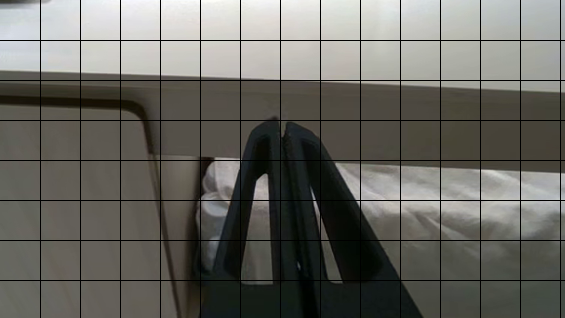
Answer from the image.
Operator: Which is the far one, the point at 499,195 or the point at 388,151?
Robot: the point at 499,195
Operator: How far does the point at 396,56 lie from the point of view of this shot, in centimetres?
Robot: about 47.9cm
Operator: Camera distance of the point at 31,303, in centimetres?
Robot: about 70.2cm
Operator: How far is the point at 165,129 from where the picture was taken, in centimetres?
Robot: about 48.4cm
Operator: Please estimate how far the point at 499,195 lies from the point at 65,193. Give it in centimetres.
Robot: about 63.5cm
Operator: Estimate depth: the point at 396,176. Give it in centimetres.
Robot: about 79.4cm
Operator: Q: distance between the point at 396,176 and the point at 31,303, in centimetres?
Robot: about 59.4cm
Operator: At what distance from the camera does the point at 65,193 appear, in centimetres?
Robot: about 53.5cm
